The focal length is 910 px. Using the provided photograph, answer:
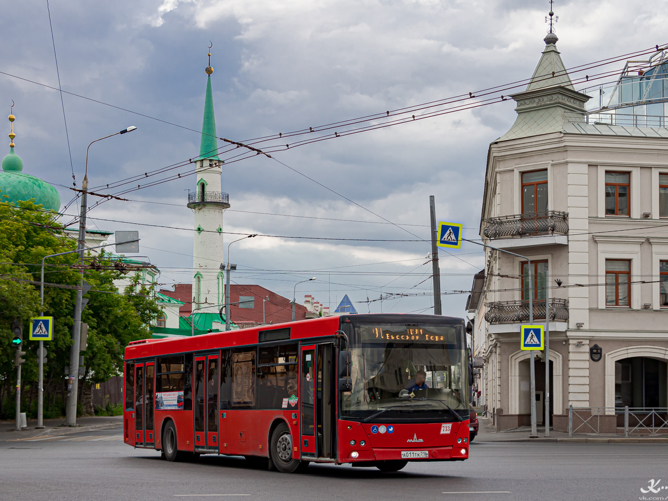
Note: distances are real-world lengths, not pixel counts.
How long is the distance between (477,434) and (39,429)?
54.1 ft

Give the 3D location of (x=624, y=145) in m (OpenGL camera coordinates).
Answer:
(10.96, 3.96, -34.63)

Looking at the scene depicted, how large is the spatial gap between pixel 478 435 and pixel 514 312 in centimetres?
513

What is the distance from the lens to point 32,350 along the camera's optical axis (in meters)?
39.1

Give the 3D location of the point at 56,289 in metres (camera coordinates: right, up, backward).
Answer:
(-11.96, -1.67, -39.16)

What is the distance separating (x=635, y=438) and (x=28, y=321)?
74.2 feet

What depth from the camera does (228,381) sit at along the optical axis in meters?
17.8

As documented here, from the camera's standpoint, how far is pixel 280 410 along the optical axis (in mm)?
16026

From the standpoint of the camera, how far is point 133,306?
50447 millimetres

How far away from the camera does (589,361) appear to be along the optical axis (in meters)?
34.3

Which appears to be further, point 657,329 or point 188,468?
point 657,329

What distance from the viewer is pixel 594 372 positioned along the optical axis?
3440cm

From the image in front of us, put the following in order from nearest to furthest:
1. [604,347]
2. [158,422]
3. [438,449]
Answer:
[438,449], [158,422], [604,347]

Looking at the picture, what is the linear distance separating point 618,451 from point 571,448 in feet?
7.52

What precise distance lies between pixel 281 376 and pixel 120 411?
43.7 m

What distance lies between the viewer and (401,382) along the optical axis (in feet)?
48.5

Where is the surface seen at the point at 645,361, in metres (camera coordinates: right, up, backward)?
(12.07, -4.29, -35.59)

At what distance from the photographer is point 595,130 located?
35584 mm

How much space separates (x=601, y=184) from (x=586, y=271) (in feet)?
11.1

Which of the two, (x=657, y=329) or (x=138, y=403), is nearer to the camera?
(x=138, y=403)

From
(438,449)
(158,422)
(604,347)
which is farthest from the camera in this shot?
(604,347)

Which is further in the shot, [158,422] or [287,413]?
[158,422]

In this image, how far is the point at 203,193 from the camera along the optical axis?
73.0 meters
